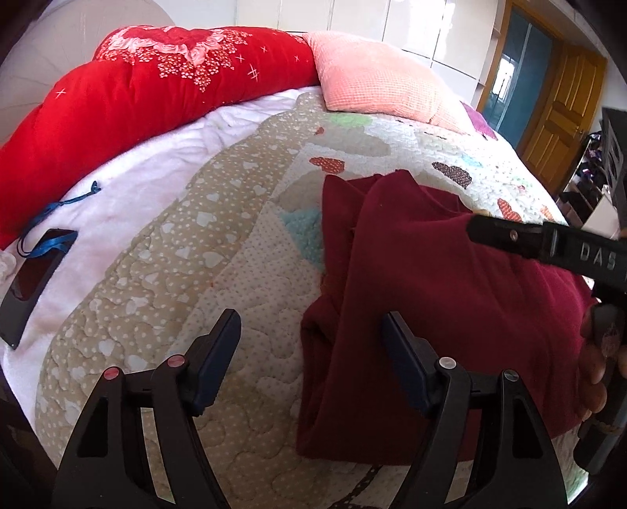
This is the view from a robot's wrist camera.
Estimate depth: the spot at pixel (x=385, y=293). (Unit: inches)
~5.2 in.
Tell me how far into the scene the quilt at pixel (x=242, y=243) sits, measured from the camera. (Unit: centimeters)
~18.9 cm.
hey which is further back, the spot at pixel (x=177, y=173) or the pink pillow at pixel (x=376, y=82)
The pink pillow at pixel (x=376, y=82).
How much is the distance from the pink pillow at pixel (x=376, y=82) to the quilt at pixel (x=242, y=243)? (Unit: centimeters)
~43.8 cm.
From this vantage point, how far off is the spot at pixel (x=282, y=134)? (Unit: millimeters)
~330 mm.
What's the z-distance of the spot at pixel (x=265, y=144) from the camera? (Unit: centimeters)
~30.0 cm.
